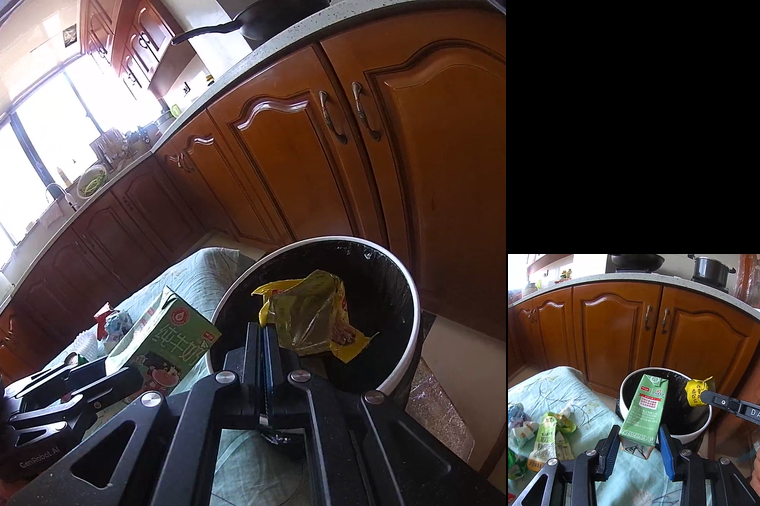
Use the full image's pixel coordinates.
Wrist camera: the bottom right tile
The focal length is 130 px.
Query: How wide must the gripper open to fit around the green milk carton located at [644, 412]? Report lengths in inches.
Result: I'd put it at 1.2 in.
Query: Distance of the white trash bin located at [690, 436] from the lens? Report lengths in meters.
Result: Estimated at 0.197 m.
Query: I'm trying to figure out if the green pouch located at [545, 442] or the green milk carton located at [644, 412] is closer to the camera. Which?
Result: The green milk carton sits closer.
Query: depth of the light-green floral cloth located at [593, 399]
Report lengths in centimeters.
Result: Estimated at 26.9 cm.
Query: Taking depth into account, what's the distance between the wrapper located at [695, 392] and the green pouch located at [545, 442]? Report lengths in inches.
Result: Looks like 9.7 in.
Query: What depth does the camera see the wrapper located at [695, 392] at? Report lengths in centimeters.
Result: The camera is 19.7 cm from the wrapper located at [695, 392].
